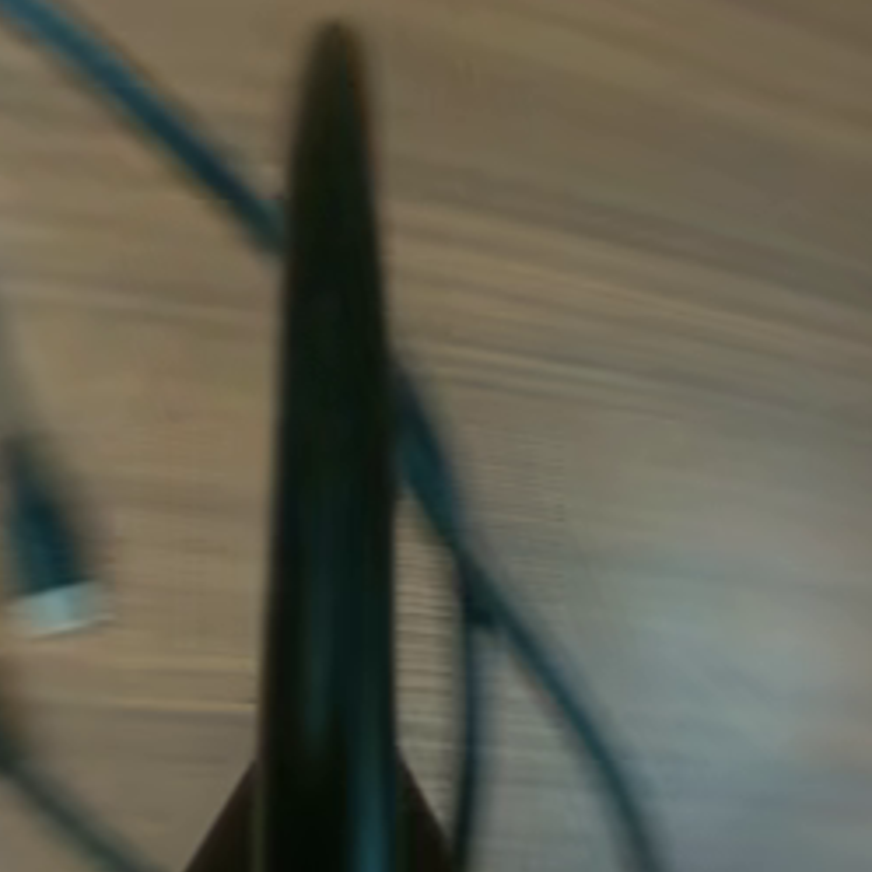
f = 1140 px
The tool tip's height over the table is 0.214 metres.
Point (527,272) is 0.000 metres above the table.
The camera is 0.307 metres above the table.
